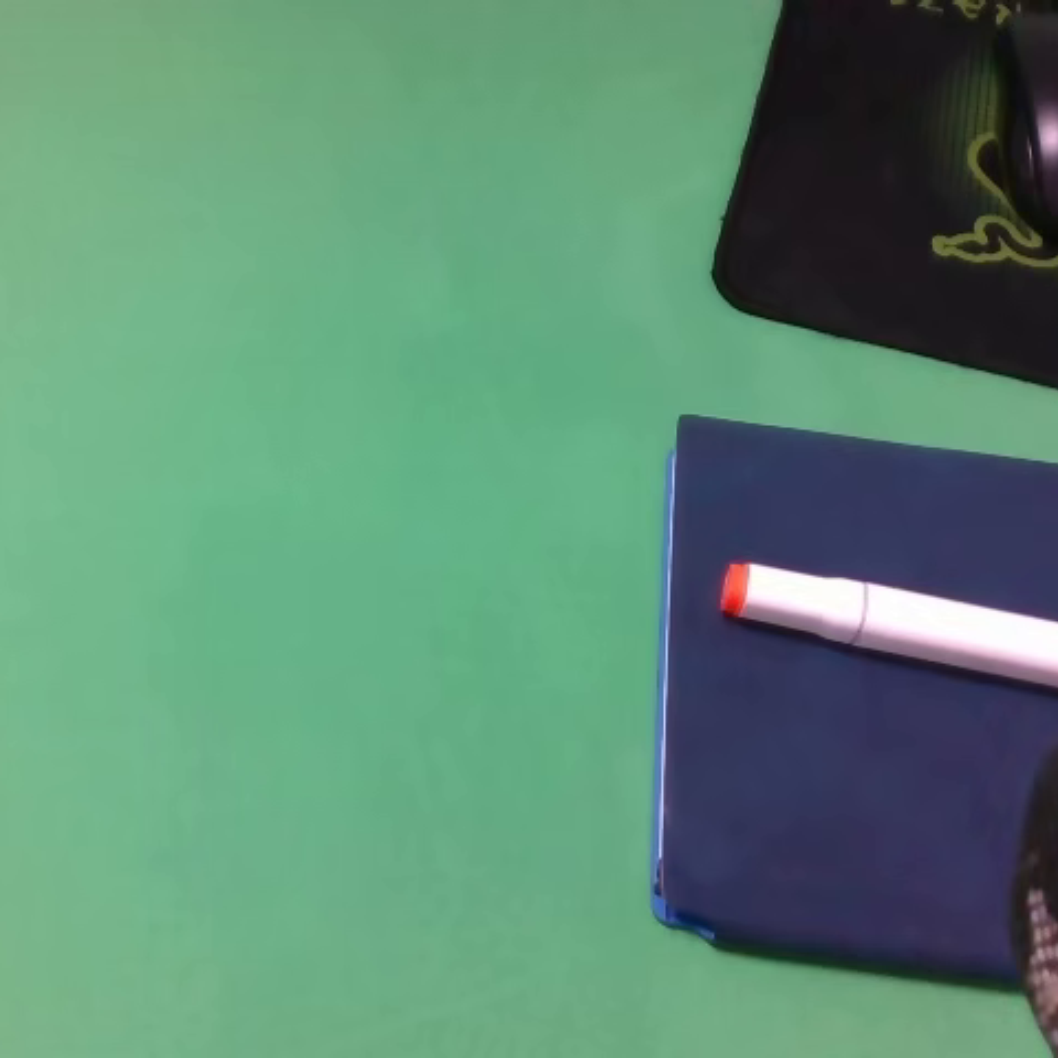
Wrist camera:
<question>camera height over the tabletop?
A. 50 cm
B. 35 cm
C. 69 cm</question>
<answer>B. 35 cm</answer>
